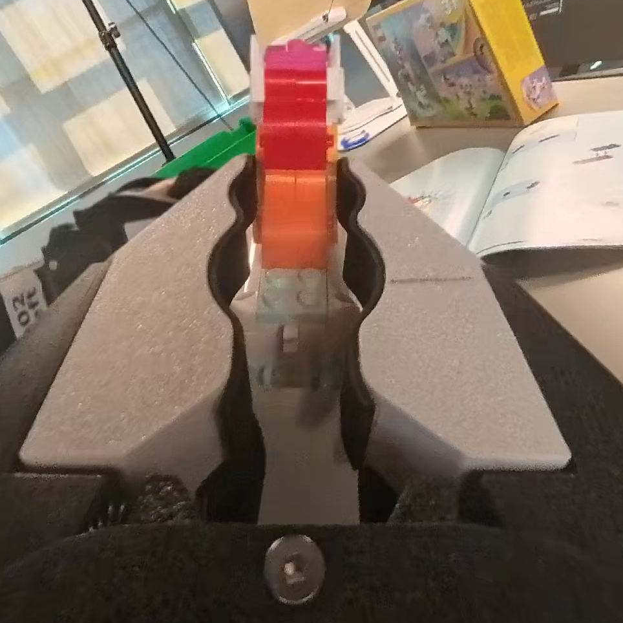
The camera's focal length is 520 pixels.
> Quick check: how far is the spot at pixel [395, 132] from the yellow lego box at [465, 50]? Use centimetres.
Approx. 20.0 centimetres.
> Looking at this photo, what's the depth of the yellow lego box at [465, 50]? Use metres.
Approx. 0.438 metres.
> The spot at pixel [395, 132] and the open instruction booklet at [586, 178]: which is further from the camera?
The spot at pixel [395, 132].
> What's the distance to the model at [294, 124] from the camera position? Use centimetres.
Approx. 12.2 centimetres.
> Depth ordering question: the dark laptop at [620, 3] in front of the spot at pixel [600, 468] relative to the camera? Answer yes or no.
No.
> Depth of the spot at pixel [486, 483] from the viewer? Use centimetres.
Approx. 6.8 centimetres.
